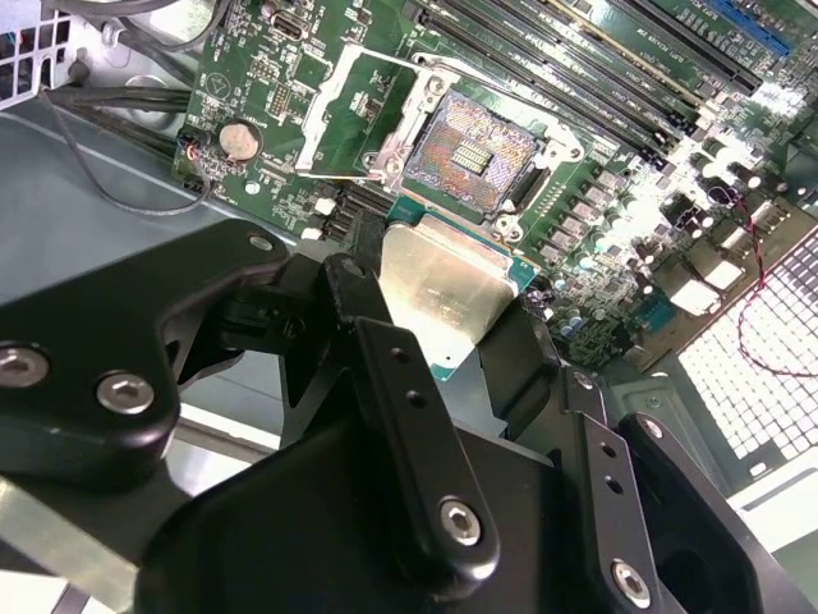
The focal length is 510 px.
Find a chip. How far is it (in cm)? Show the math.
Pixel: (473, 154)
Opposite edges: (427, 132), (516, 181)
Size in pixels = √((516 - 427)² + (181 - 132)²) = 102 px
True size ≈ 5.6 cm
Distance = focal length × true size / size in pixels = 510 × 5.6 / 102 = 28.0 cm
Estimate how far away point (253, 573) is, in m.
0.054
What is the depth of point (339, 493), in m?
0.068
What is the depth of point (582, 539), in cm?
7.4
